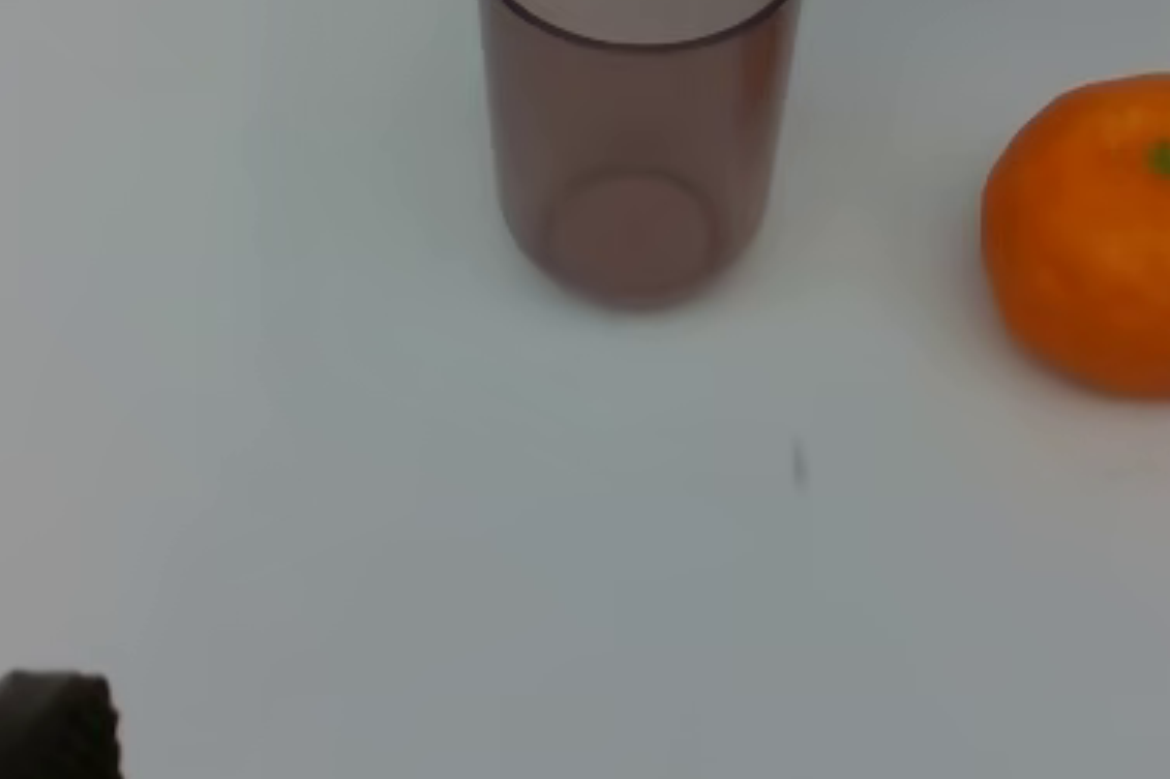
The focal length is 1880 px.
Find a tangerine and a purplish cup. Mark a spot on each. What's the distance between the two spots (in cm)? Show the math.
Tangerine: at (1152, 234), depth ~ 40.2 cm
Purplish cup: at (640, 63), depth ~ 36.9 cm
Difference across the image ~ 11.4 cm
Depth difference = 40.2 - 36.9 = 3.3 cm
Straight-line distance = sqrt(difference across the image**2 + depth difference**2) = sqrt(11.4**2 + 3.3**2) = 11.9 cm
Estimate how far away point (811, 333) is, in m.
0.44
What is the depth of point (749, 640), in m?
0.40
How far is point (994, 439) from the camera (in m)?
0.43
